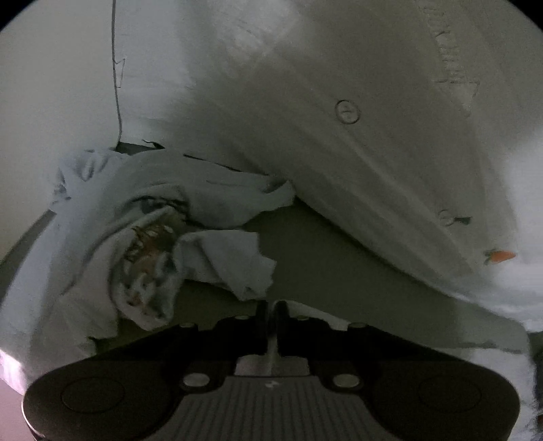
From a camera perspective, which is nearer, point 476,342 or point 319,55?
point 319,55

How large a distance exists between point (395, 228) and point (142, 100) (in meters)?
0.427

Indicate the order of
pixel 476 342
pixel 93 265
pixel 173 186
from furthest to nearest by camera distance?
pixel 476 342 → pixel 173 186 → pixel 93 265

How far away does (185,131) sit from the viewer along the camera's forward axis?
35.0 cm

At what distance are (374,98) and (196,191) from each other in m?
0.219

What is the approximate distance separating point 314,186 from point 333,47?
18.6 cm

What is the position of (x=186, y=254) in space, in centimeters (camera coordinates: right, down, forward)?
(-7.9, 1.4, 22.8)

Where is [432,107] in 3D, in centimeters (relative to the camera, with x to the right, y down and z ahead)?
(16.9, -13.9, 20.3)

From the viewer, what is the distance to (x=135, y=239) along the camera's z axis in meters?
0.198

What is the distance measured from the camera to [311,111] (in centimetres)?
27.0

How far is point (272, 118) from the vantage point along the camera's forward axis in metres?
0.297

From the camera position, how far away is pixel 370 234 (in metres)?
0.349

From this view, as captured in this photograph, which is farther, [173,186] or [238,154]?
[238,154]

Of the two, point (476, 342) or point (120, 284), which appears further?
point (476, 342)

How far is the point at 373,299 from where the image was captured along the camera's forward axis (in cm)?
31.2

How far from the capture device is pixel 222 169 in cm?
32.1

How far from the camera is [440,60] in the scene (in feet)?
0.536

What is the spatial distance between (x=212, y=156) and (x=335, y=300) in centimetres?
27.2

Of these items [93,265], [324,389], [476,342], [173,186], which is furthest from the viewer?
[476,342]

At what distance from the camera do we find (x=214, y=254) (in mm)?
231

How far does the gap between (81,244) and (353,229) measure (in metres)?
0.343

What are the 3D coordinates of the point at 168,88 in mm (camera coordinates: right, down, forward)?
(-150, -218, 298)

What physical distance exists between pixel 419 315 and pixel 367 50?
13.85 inches
